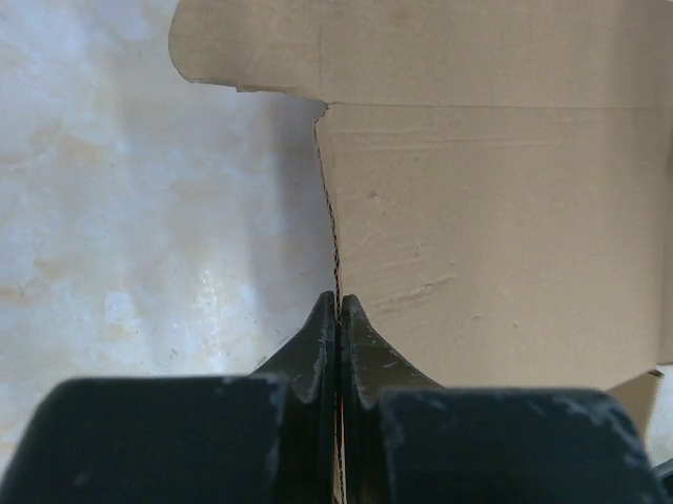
For the spot at pixel (51, 46) and the spot at pixel (546, 216), which is farther from the camera? The spot at pixel (546, 216).
For the spot at pixel (542, 194) and the spot at pixel (224, 26), which is farther from the camera? The spot at pixel (542, 194).
For the spot at pixel (176, 74) and the spot at pixel (537, 281), which is farther from the camera? The spot at pixel (537, 281).
Depth estimate for the spot at pixel (95, 321), please. 20.0 cm.
What's the straight distance from the spot at pixel (176, 74) over to the spot at pixel (95, 321)? 12.5 cm.
